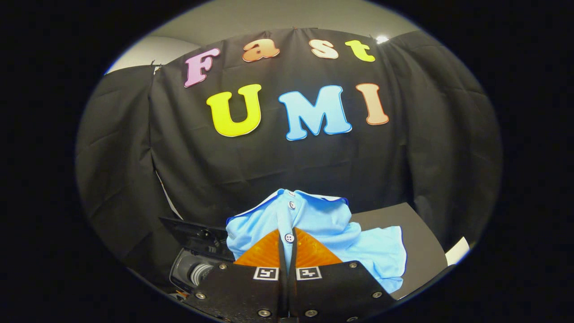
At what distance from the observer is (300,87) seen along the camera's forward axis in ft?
2.21

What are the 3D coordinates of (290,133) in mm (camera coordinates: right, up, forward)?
(-4, 188, 755)

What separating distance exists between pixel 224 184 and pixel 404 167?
1115 mm

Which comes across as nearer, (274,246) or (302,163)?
(274,246)

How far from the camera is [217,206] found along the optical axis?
0.81 meters

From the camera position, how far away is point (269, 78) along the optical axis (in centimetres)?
66.6

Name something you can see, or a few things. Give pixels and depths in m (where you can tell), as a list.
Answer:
- black booth cloth (287,157): 0.784 m
- dark tabletop (417,242)

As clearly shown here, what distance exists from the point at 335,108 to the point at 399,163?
0.56 meters

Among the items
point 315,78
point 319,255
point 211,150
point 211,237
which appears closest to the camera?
point 319,255

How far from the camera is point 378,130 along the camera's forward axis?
69.0 centimetres

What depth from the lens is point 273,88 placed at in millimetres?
685

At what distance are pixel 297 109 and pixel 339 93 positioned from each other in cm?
25.6

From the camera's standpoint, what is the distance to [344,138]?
72.2 cm

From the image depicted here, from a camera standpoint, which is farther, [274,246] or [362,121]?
[362,121]

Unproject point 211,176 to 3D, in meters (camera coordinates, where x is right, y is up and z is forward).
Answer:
(-0.468, -0.083, 0.760)

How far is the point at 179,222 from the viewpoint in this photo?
0.31 m

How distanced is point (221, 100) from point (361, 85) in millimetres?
798

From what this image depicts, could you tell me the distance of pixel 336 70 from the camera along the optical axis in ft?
2.04
